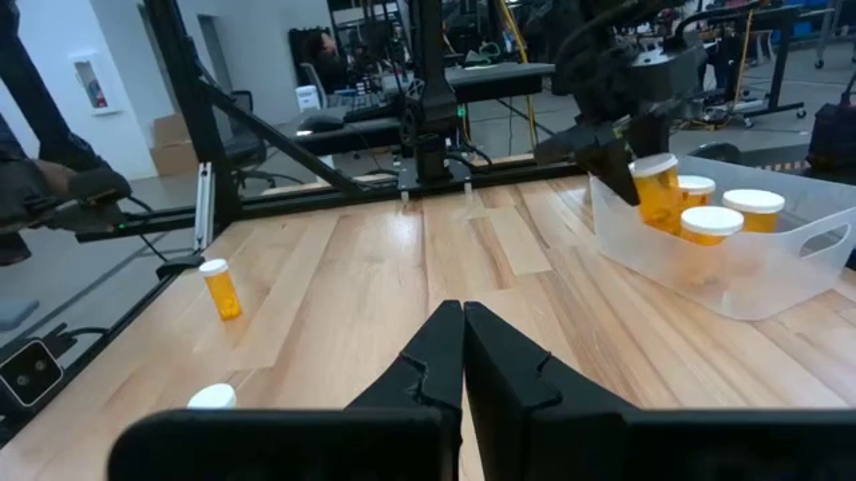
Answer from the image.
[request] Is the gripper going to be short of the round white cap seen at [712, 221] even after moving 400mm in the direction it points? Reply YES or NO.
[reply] NO
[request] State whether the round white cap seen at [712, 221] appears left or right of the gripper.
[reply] right
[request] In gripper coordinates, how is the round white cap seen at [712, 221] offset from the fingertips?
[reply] right 226mm, then down 53mm, then forward 244mm
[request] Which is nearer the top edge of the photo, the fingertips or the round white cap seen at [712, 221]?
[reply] the round white cap seen at [712, 221]
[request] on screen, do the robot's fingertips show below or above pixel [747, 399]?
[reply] above
